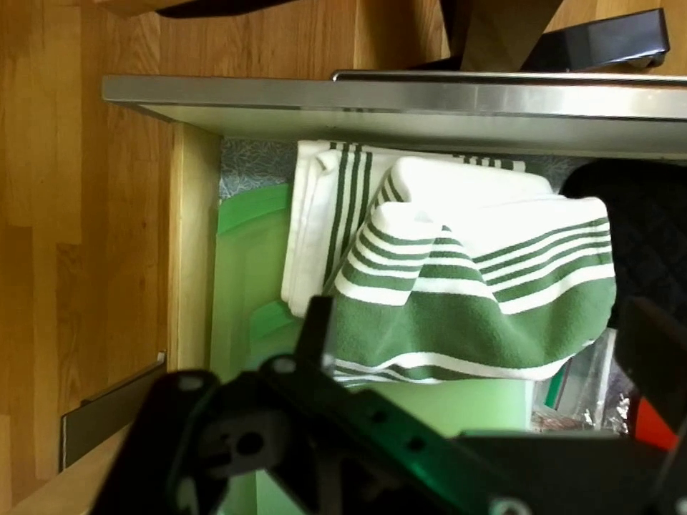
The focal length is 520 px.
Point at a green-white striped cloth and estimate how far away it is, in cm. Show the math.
Location: (468, 274)
Endpoints: (322, 271), (612, 268)
Apparent span = √((612 − 322)² + (271 − 268)²) = 290 px
Real span ≈ 26.1 cm
Distance from the camera = focal length × real span ÷ apparent span = 520 × 26.1 ÷ 290 = 46.8 cm
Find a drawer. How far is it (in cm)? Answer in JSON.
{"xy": [569, 113], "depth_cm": 36.0}
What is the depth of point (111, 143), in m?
1.12
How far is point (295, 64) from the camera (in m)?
1.07
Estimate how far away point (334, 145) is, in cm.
47.4
